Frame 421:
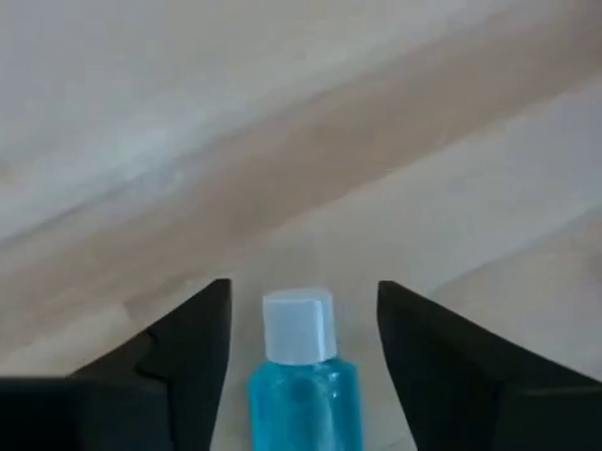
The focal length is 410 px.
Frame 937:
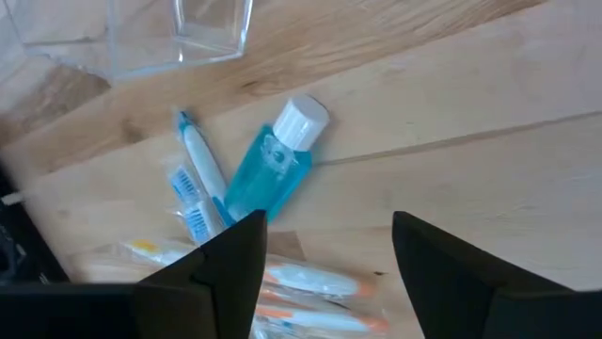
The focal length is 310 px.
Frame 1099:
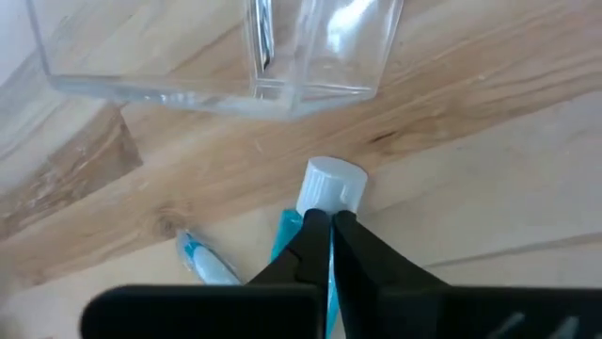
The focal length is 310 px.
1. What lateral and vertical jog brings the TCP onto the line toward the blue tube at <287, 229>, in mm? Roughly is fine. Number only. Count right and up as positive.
(-16, -10)
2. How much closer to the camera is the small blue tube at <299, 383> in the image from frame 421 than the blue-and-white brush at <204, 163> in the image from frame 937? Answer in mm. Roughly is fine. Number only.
89
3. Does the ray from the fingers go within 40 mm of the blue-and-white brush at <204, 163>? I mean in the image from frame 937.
No
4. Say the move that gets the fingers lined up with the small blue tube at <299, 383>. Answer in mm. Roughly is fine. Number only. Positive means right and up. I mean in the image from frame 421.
(-1, -30)
